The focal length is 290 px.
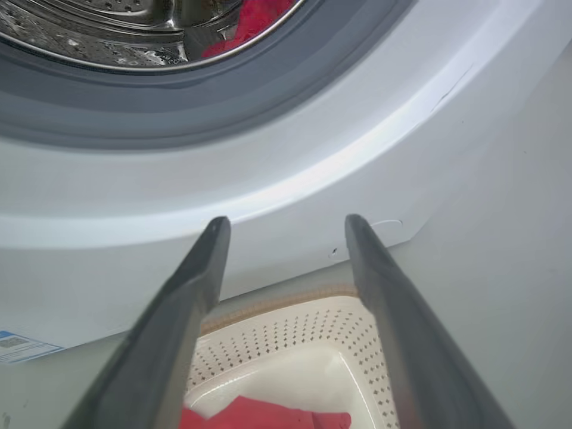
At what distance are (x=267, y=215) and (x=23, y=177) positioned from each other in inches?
7.28

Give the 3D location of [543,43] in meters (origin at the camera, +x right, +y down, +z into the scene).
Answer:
(0.196, -0.130, 0.207)

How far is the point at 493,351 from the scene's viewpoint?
426 millimetres

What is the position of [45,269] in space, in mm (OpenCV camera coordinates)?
(-213, 48, 263)

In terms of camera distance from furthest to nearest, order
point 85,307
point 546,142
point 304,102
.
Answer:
point 546,142 → point 85,307 → point 304,102

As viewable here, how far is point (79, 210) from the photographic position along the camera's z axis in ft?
0.752

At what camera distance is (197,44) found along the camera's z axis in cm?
28.4

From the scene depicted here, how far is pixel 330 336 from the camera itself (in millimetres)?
421

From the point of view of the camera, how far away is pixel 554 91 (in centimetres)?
77.5

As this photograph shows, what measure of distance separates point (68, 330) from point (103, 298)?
0.325ft

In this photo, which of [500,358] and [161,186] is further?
[500,358]

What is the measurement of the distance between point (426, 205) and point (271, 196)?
234 mm

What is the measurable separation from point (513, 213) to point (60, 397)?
0.804 meters

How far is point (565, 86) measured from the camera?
789mm

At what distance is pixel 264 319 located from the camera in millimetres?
344

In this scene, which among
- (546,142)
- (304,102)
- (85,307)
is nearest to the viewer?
(304,102)

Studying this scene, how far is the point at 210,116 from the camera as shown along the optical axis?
0.673ft

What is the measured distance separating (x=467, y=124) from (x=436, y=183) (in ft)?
0.317

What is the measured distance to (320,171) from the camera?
276mm

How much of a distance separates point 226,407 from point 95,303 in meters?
0.209

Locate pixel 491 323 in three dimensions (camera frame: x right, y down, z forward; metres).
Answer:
(0.321, 0.171, 0.448)

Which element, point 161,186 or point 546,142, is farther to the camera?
point 546,142

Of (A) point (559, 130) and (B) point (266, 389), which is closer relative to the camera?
(B) point (266, 389)
